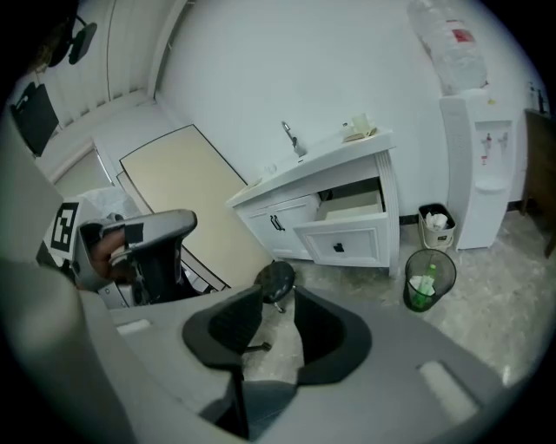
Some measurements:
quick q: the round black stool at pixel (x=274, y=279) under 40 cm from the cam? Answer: no
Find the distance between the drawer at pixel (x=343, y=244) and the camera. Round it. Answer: 38 cm
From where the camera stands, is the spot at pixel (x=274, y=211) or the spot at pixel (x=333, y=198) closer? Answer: the spot at pixel (x=333, y=198)
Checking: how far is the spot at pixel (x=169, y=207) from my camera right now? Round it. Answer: 92 cm
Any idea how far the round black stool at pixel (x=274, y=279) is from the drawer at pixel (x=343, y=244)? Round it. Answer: 64 cm
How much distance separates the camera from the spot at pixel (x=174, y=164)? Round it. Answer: 100 cm
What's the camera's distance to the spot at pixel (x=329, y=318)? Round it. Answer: 6 cm
